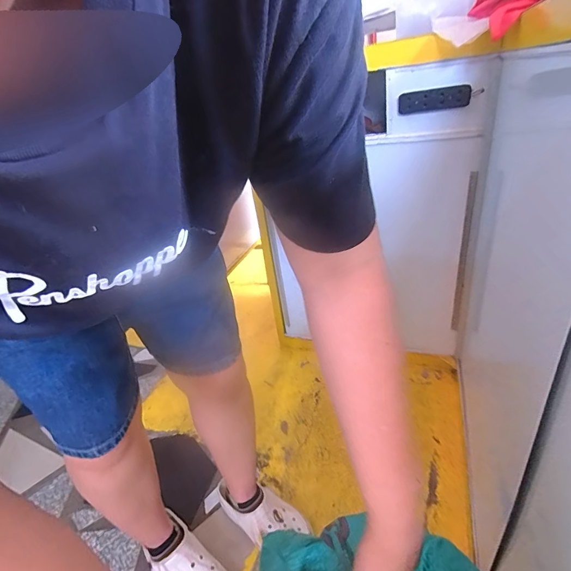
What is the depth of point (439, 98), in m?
0.74
